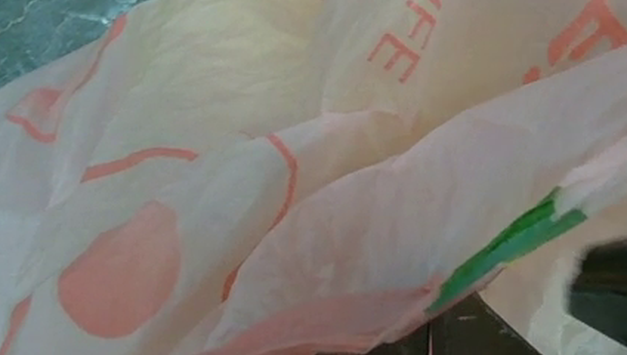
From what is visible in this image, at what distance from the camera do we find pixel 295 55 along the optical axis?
0.164 metres

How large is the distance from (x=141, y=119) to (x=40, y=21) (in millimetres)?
105

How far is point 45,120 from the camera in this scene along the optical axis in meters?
0.191

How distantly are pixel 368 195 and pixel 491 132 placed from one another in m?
0.022

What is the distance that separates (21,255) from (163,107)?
0.163 ft

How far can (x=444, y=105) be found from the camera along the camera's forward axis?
112mm

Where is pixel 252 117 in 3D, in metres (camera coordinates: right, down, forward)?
(-0.014, -0.014, 0.158)

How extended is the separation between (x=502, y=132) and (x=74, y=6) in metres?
0.198

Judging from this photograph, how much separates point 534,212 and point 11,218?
0.459 ft

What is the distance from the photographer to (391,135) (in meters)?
0.113

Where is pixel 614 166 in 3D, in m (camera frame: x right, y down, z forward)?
(0.041, -0.002, 0.081)

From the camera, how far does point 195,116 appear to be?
163mm

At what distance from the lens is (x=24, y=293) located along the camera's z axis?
0.542ft

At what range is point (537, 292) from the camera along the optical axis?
15.8cm

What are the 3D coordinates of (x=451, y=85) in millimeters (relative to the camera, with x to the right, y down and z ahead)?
(24, -16, 111)

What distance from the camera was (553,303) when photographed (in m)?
0.158

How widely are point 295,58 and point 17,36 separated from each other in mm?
132

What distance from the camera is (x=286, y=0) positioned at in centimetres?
17.3
